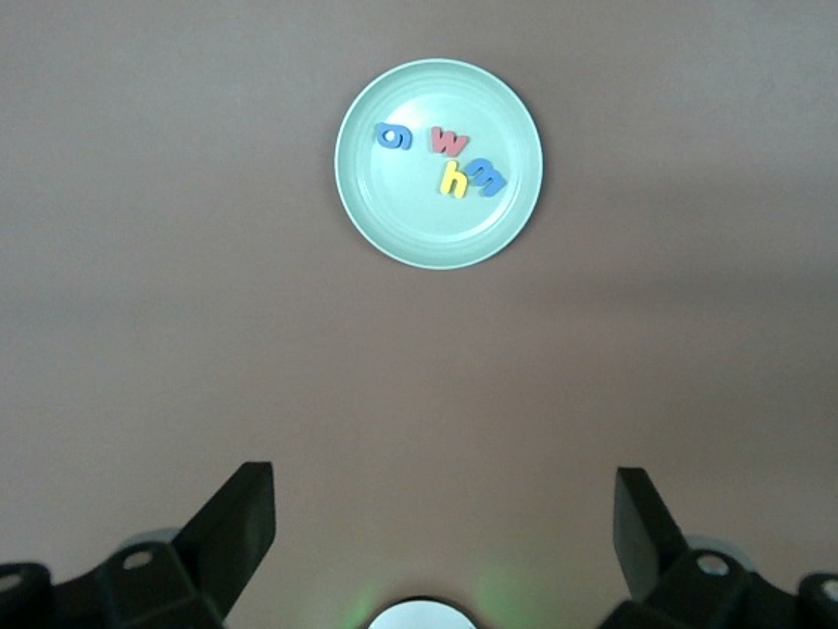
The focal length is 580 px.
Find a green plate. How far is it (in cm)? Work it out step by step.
Pixel: (389, 173)
Edge pixels: (439, 60), (439, 269)
Apparent size = 269 - 60 = 209 px
Actual size: about 19.9 cm
Distance from the camera = focal length * actual size / apparent size = 580 * 19.9 / 209 = 55.2 cm
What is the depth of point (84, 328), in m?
0.619
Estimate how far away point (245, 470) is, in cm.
14.4
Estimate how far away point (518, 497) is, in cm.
67.5
